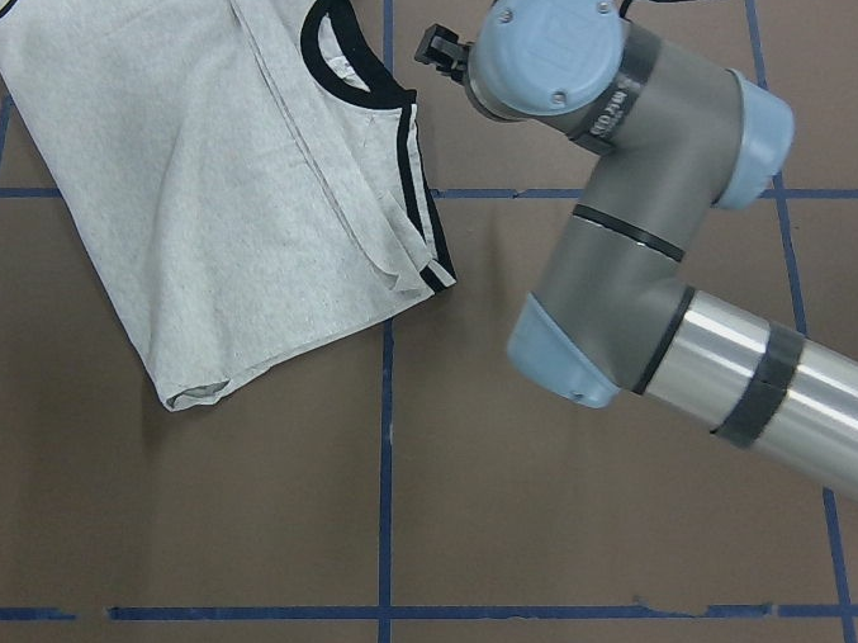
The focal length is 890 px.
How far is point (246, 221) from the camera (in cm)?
88.4
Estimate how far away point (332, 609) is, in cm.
76.0
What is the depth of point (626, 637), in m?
0.756
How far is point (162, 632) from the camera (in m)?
0.750
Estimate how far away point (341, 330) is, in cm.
83.4
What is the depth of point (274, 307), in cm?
84.3
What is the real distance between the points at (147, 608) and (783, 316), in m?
0.643
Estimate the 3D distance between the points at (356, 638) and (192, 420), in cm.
24.4
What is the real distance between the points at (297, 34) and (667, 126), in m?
0.551
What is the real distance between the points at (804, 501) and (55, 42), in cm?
86.8
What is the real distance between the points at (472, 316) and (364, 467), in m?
0.177
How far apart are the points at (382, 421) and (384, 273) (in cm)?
13.9
